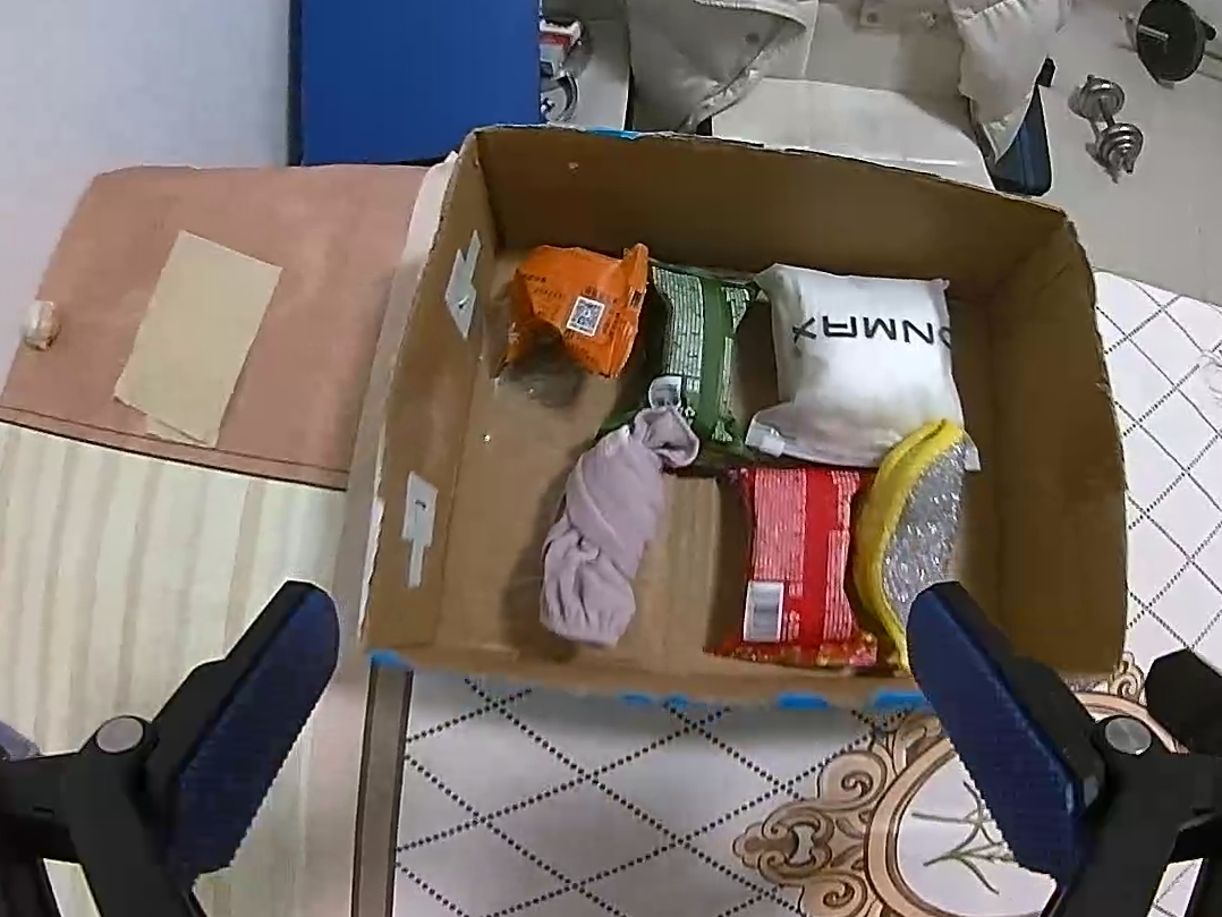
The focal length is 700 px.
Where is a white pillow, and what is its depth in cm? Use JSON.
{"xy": [863, 347], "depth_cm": 34.0}
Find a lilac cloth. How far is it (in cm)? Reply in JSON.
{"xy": [604, 526], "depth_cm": 31.5}
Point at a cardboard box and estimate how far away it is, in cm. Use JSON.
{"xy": [473, 460], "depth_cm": 37.2}
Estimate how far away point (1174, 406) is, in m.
0.409
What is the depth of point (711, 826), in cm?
31.4
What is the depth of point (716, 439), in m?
0.345
